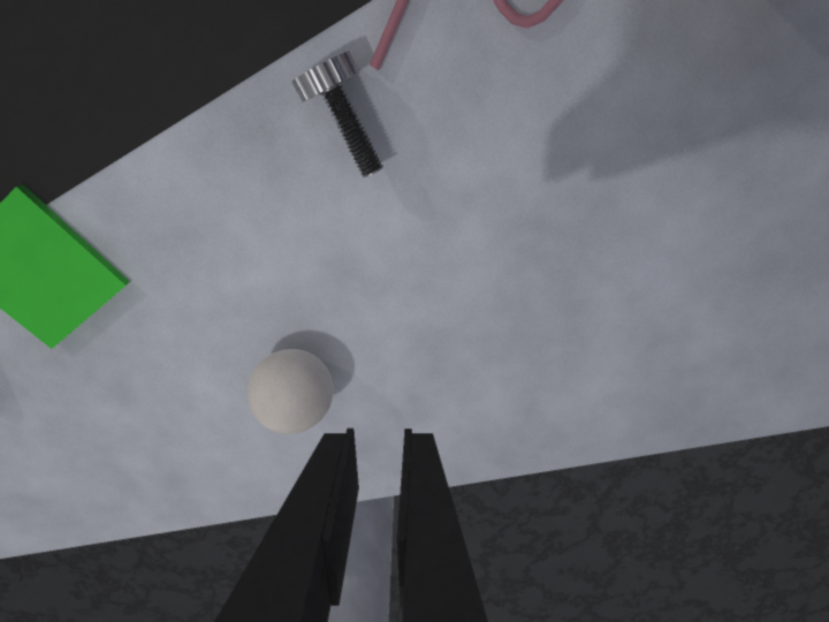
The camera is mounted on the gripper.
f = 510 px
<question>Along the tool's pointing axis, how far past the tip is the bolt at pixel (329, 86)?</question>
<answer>11.4 cm</answer>
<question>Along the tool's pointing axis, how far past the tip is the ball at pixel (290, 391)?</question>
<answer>10.5 cm</answer>
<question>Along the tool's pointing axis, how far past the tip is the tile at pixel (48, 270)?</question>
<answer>13.1 cm</answer>
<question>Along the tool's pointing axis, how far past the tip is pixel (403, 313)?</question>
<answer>14.2 cm</answer>
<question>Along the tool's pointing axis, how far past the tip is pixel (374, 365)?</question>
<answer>14.2 cm</answer>
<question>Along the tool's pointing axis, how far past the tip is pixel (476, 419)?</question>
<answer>14.5 cm</answer>
